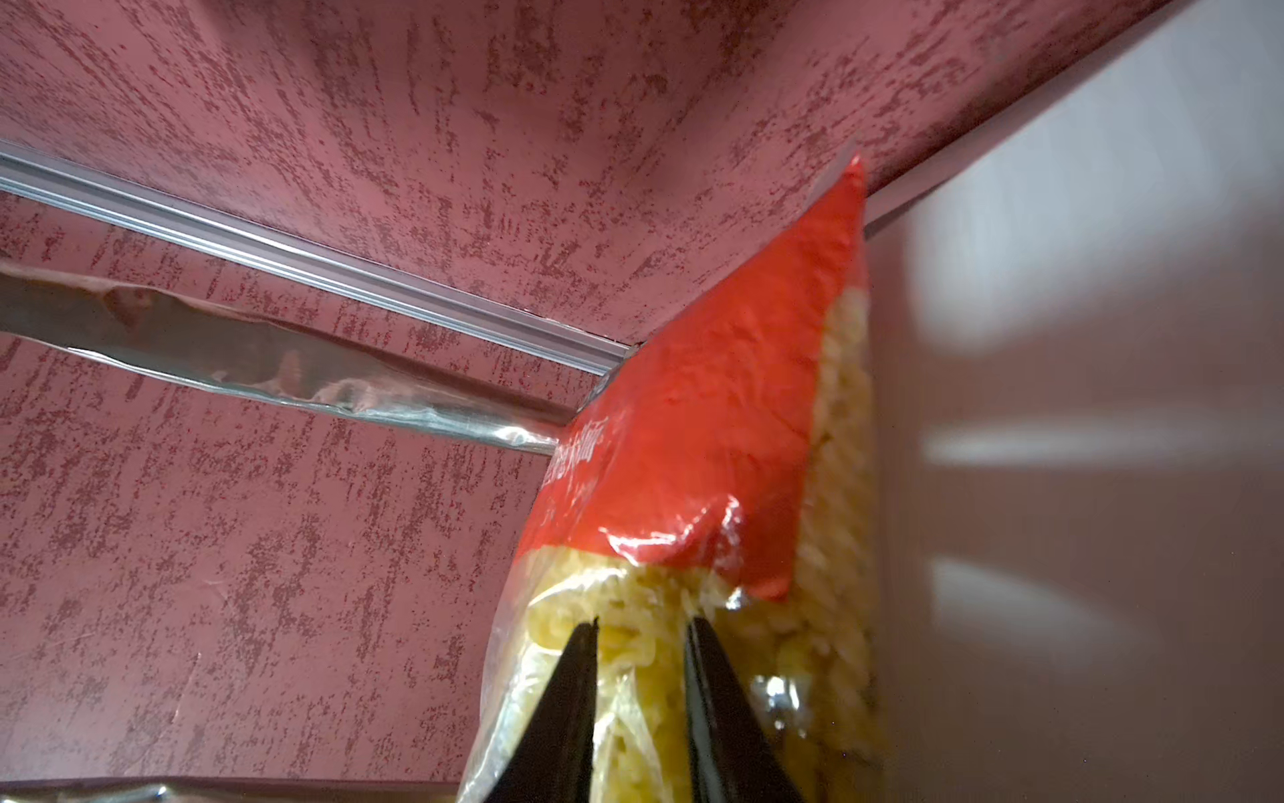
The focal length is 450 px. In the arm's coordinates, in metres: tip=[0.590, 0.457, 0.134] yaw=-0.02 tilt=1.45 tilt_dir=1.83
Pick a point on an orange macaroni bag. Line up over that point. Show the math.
Orange macaroni bag: pixel (706, 500)
Going straight down, the gripper lands at: (628, 648)
Offset right in the image ≈ 0.029 m
Offset up in the image ≈ 0.018 m
Image right, in the arm's axes = (cos(yaw), sin(yaw)) = (cos(-0.02), sin(-0.02)) = (1.000, -0.020)
Image up, in the arm's axes = (-sin(yaw), cos(yaw)) = (0.020, 1.000)
Move = offset right × image right + offset up × image up = 0.029 × (1.000, -0.020) + 0.018 × (0.020, 1.000) = (0.029, 0.017) m
Goal = tip + move = (0.590, 0.457) + (0.029, 0.017) = (0.619, 0.474) m
Length of the move = √(0.029² + 0.017²) = 0.034 m
Lined up before the move (within 0.02 m)? 0.034 ≥ 0.02, so no
